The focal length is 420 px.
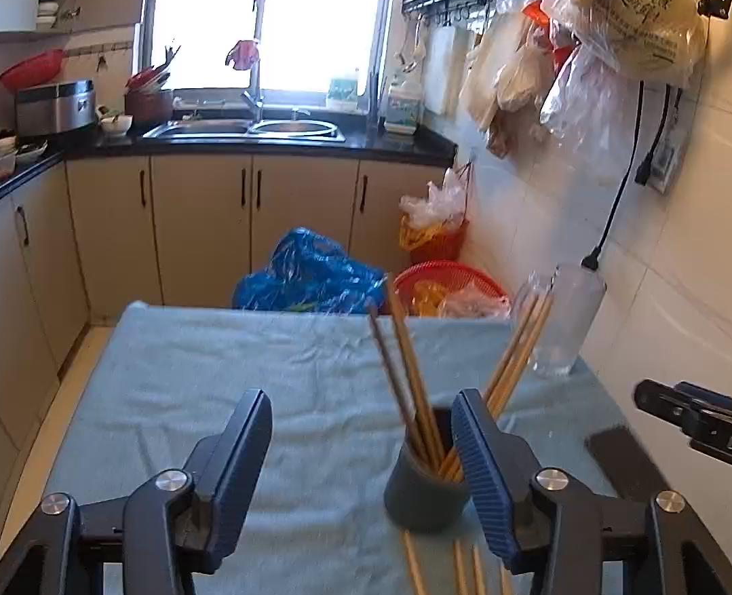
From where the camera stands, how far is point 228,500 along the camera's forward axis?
0.258ft

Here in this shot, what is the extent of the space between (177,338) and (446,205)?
37.41 inches

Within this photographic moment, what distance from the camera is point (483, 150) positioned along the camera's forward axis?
121.2 cm

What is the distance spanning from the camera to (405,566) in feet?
1.014

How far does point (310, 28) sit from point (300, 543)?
6.488 ft

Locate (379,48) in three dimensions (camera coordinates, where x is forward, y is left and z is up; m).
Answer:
(1.672, -0.064, 1.141)

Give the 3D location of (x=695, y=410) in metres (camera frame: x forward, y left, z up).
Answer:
(0.171, -0.181, -0.063)

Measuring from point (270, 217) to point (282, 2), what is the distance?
42.42 inches

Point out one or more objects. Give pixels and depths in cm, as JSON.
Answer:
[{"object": "blue bag", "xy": [313, 273], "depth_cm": 94.2}, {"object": "teal cloth", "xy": [231, 382], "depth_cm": 47.4}, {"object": "dark grey cup", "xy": [425, 494], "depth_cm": 30.6}]

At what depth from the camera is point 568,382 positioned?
0.558m

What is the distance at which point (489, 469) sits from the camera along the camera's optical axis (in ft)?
0.284

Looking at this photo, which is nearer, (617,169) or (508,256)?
(617,169)

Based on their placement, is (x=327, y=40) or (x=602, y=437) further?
(x=327, y=40)

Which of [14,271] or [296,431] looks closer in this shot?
[296,431]

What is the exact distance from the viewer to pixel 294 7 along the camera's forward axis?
1.567 m

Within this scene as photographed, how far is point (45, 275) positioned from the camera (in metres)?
1.116

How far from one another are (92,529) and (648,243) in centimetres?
78.2

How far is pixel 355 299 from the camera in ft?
2.589
